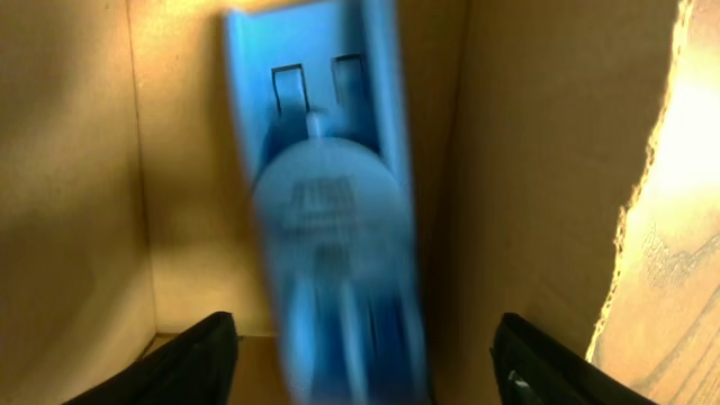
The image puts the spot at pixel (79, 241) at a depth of 11.8cm.
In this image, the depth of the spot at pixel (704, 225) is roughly 18.1cm.
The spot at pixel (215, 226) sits 16.0cm from the camera.
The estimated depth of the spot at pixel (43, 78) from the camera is 10.0cm.
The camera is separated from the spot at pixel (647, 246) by 18.3cm.
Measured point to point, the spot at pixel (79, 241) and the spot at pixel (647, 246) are 24.5cm apart.
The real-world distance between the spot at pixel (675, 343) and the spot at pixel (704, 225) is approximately 7.1cm.
